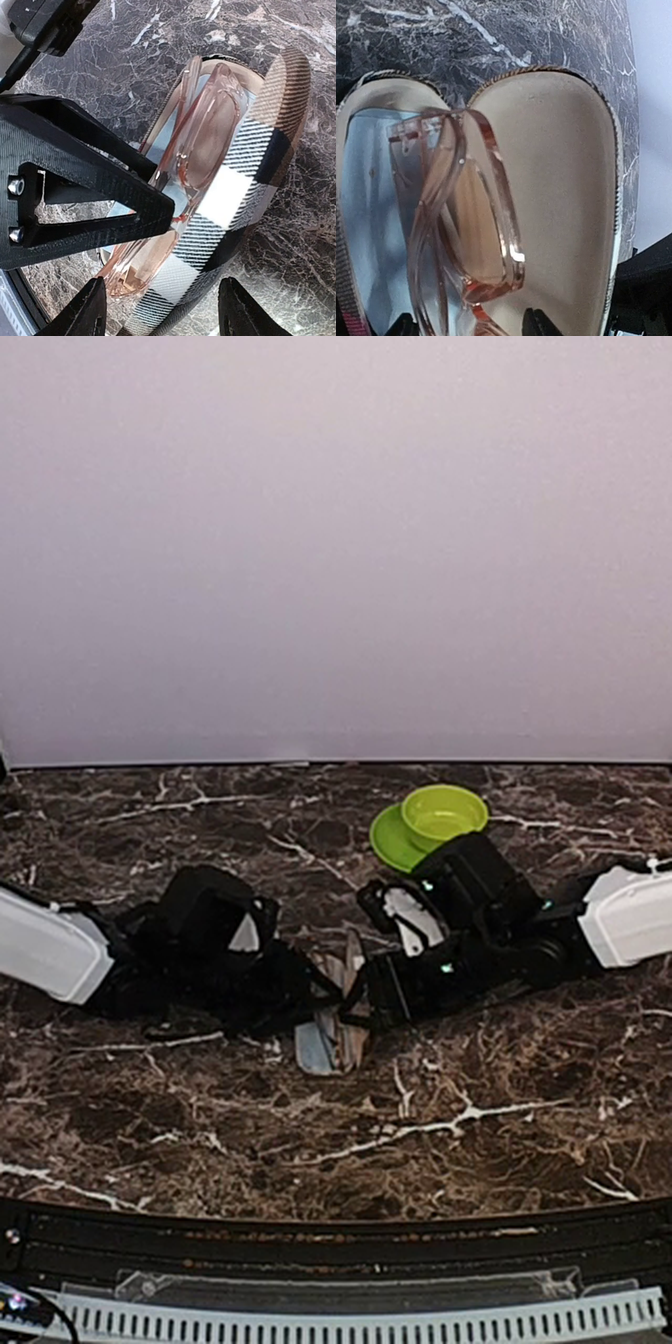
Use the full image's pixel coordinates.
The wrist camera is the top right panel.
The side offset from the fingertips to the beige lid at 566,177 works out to 3.1 cm to the right.
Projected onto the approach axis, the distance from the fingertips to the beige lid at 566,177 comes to 2.2 cm.
